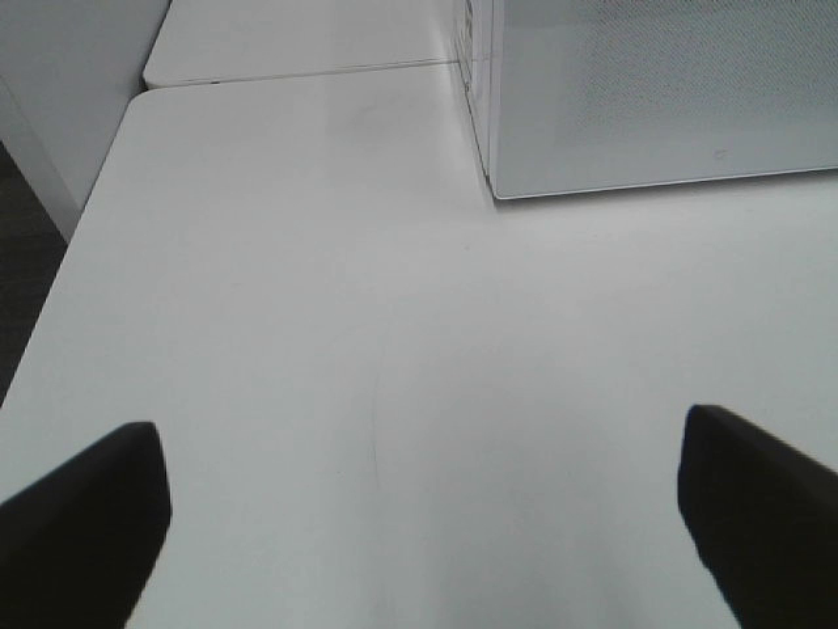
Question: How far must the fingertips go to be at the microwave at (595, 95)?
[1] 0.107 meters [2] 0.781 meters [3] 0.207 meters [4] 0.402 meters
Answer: [4] 0.402 meters

